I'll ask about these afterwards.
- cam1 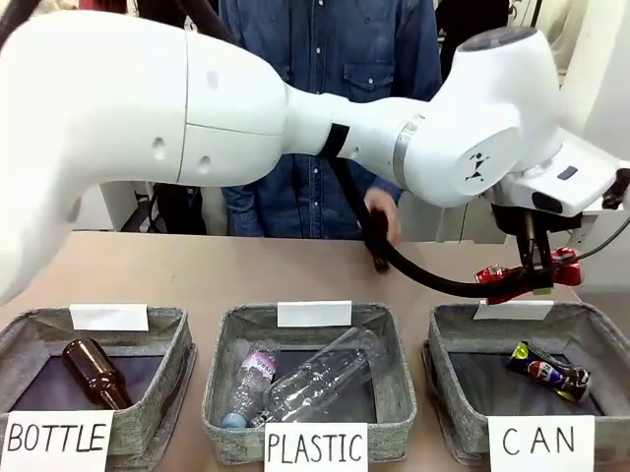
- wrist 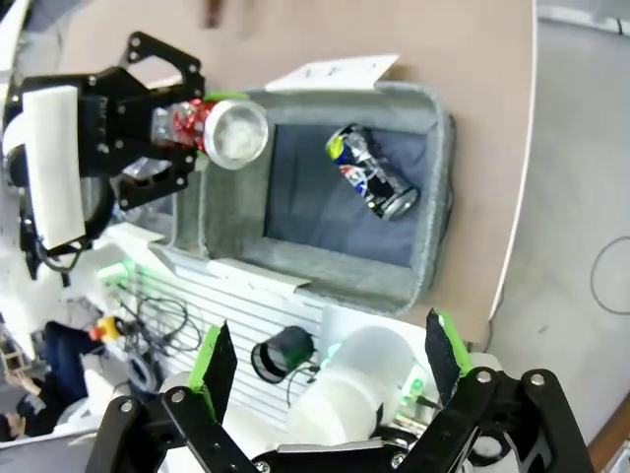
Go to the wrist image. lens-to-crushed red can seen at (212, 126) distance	22 centimeters
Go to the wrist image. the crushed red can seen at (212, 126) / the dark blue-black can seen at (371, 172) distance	21 centimeters
